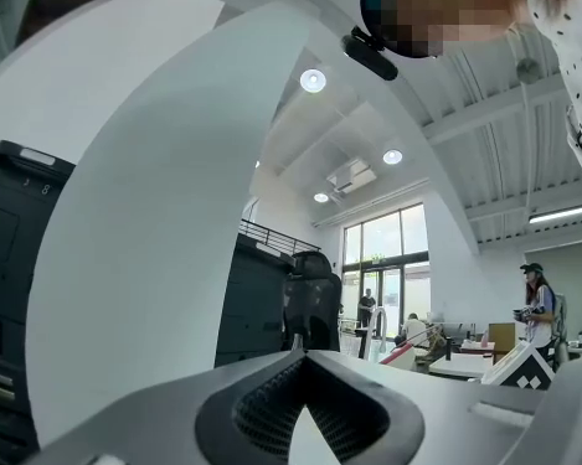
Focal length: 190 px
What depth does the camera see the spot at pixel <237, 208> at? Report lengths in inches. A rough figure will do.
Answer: Around 9 in.
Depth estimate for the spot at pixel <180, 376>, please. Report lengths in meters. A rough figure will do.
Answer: Approximately 0.14 m.
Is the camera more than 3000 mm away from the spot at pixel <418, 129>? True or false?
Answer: False
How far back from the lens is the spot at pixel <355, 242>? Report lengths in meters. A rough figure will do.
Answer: Its depth is about 6.59 m.
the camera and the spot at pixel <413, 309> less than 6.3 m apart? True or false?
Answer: True
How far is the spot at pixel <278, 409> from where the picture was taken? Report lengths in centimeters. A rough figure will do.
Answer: Roughly 6 cm from the viewpoint.
